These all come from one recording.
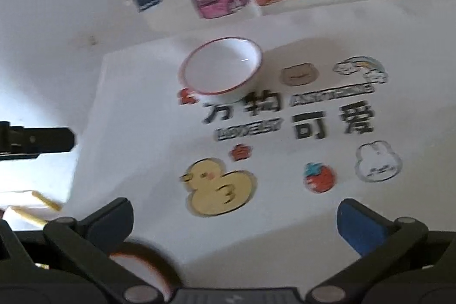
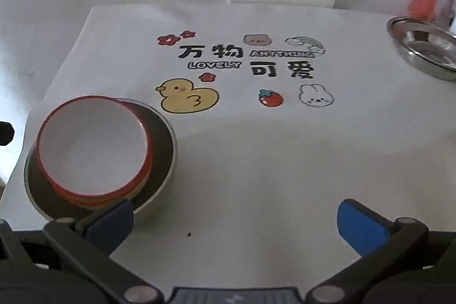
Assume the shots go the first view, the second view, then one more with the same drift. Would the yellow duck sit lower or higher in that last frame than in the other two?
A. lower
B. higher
B. higher
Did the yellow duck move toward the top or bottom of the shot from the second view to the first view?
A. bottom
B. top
A. bottom
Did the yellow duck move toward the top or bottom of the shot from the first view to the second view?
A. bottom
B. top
B. top
